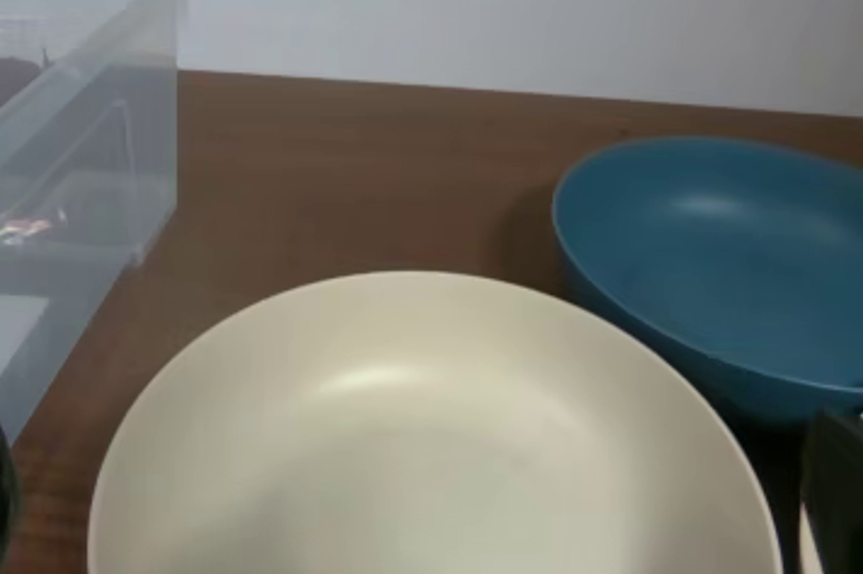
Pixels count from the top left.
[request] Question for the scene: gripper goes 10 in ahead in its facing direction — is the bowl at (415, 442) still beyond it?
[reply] no
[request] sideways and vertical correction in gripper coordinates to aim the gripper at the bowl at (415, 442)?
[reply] 0.3 in right, then 6.0 in down
